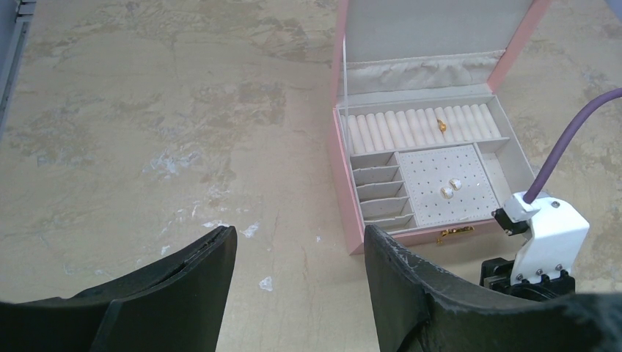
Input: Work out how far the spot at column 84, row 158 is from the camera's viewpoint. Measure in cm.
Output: 42.5 centimeters
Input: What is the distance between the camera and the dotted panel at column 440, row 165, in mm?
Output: 384 millimeters
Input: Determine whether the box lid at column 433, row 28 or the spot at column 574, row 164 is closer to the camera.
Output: The box lid at column 433, row 28
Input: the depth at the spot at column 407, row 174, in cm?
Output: 37.3 centimeters
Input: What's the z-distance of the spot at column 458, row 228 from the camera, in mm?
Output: 350 millimeters
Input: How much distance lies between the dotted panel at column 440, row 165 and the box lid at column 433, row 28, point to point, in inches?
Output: 6.2 inches
